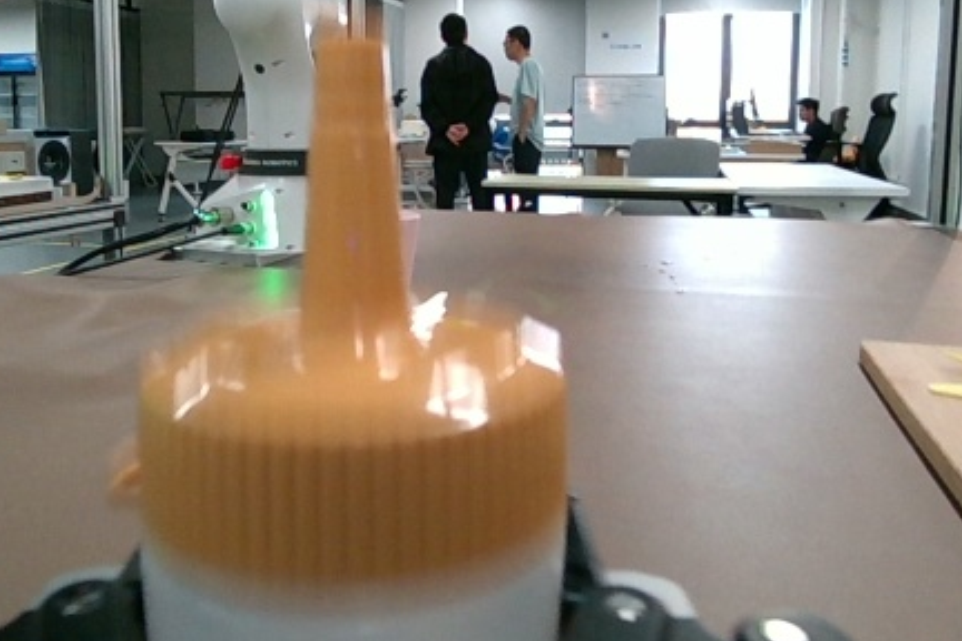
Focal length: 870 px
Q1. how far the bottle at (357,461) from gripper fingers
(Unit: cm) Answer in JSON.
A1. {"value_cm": 8.5}

